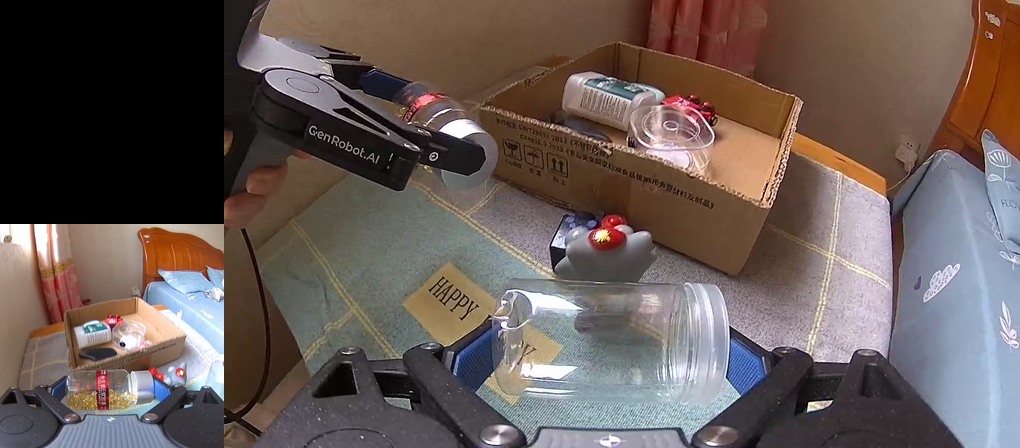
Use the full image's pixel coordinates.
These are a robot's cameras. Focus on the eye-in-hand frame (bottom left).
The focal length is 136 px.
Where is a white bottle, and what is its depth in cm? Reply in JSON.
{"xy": [92, 333], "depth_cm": 30.7}
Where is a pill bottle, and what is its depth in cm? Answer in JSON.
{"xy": [107, 389], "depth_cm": 12.1}
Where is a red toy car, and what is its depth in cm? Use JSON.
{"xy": [113, 320], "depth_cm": 38.8}
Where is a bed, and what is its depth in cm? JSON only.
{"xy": [203, 311], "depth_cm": 75.1}
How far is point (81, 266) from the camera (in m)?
1.161
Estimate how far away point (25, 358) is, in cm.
34.1
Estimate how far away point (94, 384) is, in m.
0.124
